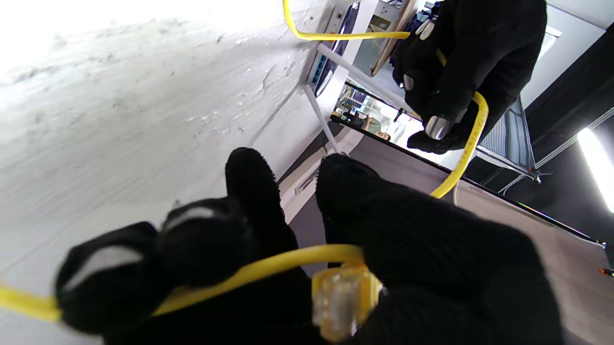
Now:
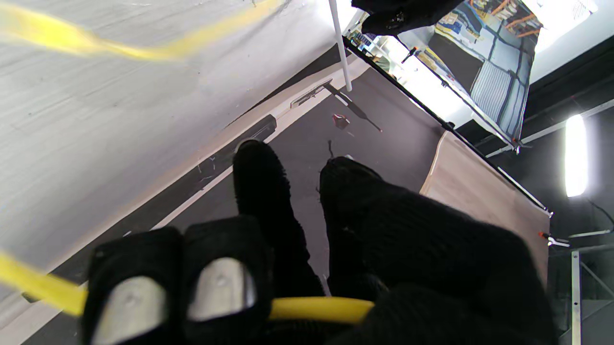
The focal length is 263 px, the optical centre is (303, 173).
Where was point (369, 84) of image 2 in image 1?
[367, 151]
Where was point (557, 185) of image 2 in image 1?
[594, 201]
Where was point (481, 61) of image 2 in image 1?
hidden
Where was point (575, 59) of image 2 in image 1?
[560, 78]
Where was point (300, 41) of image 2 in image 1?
[292, 135]
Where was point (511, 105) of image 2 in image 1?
[514, 137]
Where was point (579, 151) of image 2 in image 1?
[602, 163]
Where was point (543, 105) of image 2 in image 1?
[546, 125]
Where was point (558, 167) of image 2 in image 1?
[587, 182]
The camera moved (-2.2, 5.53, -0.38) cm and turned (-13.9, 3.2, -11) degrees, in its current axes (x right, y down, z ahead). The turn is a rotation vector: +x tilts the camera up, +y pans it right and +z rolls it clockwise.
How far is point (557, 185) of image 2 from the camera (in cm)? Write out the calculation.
Same point in image 1: (594, 201)
Lens distortion: too large to triangulate
Depth ~ 310.8 cm
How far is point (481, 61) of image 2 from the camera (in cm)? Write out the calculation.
Same point in image 1: hidden, so can't triangulate
Depth ~ 185.2 cm
